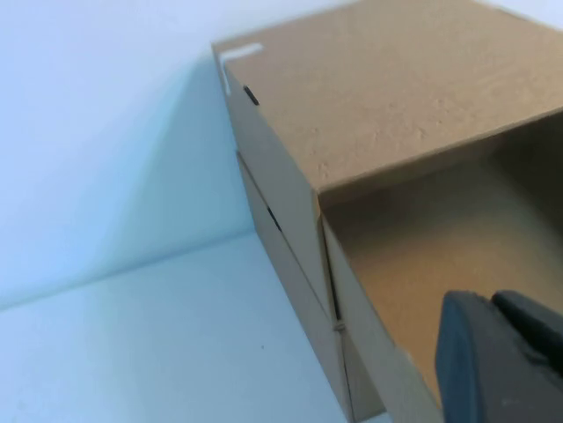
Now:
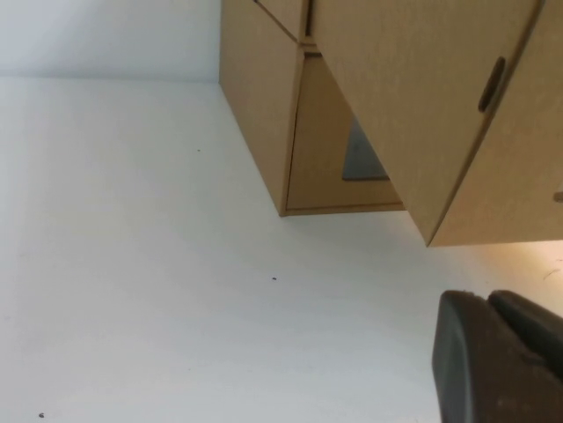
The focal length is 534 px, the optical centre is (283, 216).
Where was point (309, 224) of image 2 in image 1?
out of view
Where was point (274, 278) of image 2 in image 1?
out of view
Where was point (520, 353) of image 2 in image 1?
on the gripper
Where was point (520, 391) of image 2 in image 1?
on the gripper
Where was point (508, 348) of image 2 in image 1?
on the gripper
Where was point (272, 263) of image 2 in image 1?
out of view
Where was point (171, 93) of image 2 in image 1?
[242, 305]
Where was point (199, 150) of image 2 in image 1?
[287, 386]
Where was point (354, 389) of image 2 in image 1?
out of view
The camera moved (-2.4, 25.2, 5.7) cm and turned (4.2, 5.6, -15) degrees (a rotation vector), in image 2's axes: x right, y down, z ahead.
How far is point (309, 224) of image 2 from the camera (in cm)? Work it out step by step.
In image 1: out of view, so can't triangulate
Depth ≈ 38.2 cm
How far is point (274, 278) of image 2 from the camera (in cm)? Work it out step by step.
In image 1: out of view, so can't triangulate
Depth ≈ 33.0 cm
